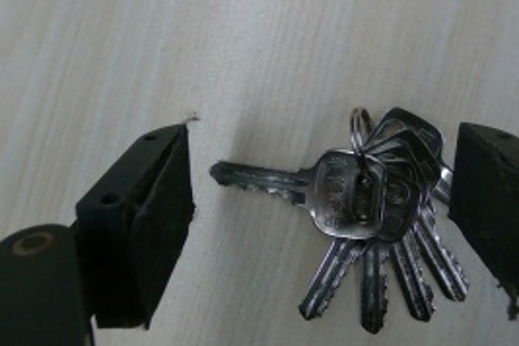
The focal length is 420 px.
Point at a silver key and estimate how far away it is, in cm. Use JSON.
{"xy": [331, 189], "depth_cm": 11.9}
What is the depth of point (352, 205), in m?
0.12
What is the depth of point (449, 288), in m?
0.12
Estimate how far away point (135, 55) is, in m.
0.13
